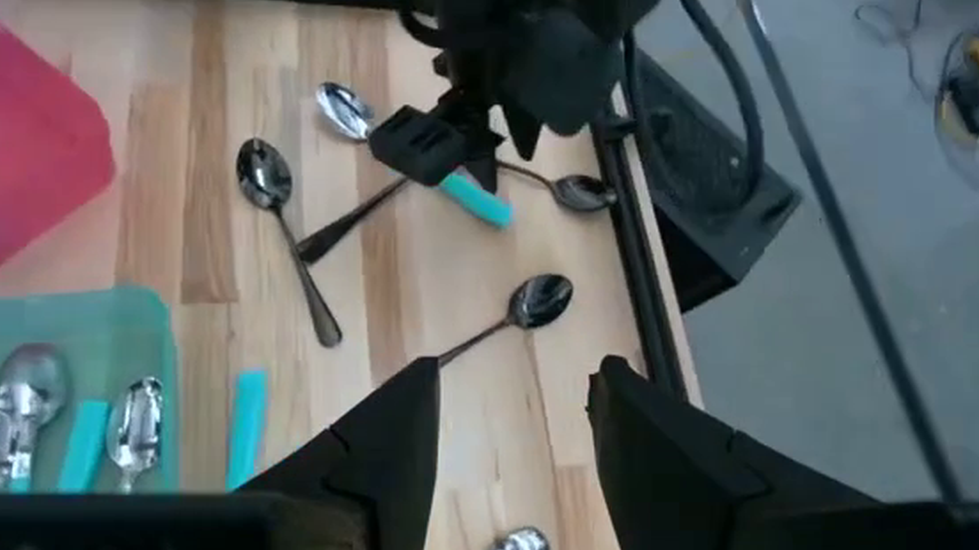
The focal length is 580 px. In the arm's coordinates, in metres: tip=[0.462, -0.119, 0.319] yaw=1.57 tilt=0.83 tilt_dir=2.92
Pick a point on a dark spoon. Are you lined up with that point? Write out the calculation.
Dark spoon: at (261, 165)
Going straight down, the gripper lands at: (365, 506)
Gap right in the picture ≈ -0.101 m
Gap up in the picture ≈ 0.242 m
Picture right, in the arm's axes = (cos(yaw), sin(yaw)) = (cos(1.57), sin(1.57)) = (0.001, 1.000)
Picture up, in the arm's axes = (-sin(yaw), cos(yaw)) = (-1.000, 0.001)
Move = gap right × picture right + gap up × picture up = -0.101 × (0.001, 1.000) + 0.242 × (-1.000, 0.001) = (-0.242, -0.101) m
New position = tip + move = (0.462, -0.119) + (-0.242, -0.101) = (0.220, -0.220) m
Distance to move = √((-0.242)² + (-0.101)²) = 0.262 m
Lined up (within 0.02 m)? 0.262 ≥ 0.02, so no
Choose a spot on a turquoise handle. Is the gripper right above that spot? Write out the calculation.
Turquoise handle: at (249, 412)
Going straight down, the gripper lands at: (365, 506)
Gap right in the picture ≈ -0.083 m
Gap up in the picture ≈ 0.056 m
Picture right, in the arm's axes = (cos(yaw), sin(yaw)) = (cos(1.57), sin(1.57)) = (0.001, 1.000)
Picture up, in the arm's axes = (-sin(yaw), cos(yaw)) = (-1.000, 0.001)
Move = gap right × picture right + gap up × picture up = -0.083 × (0.001, 1.000) + 0.056 × (-1.000, 0.001) = (-0.056, -0.083) m
New position = tip + move = (0.462, -0.119) + (-0.056, -0.083) = (0.406, -0.202) m
Distance to move = √((-0.056)² + (-0.083)²) = 0.100 m
Lined up (within 0.02 m)? 0.100 ≥ 0.02, so no
